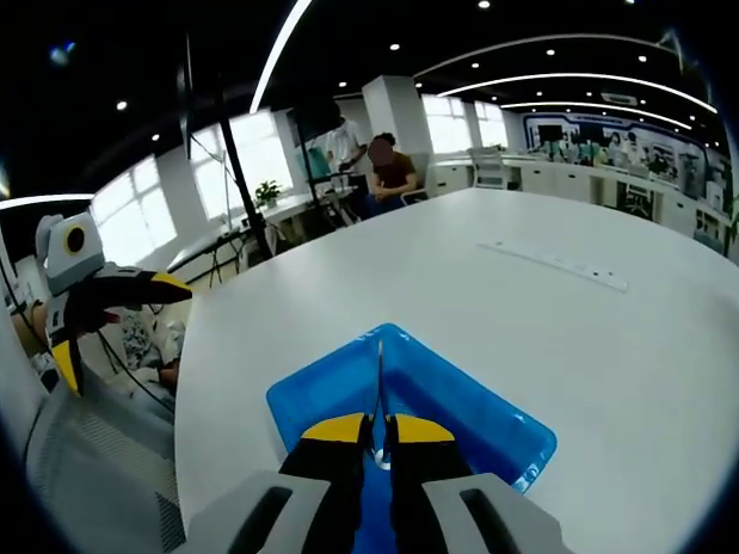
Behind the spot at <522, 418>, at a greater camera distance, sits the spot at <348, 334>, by 196 mm.
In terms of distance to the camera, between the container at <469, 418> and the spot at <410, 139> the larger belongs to the spot at <410, 139>.
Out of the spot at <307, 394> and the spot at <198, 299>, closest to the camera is the spot at <307, 394>.
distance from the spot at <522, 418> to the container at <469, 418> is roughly 47 mm
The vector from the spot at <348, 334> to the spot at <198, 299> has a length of 512 mm.
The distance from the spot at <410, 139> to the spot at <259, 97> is 2463 mm.
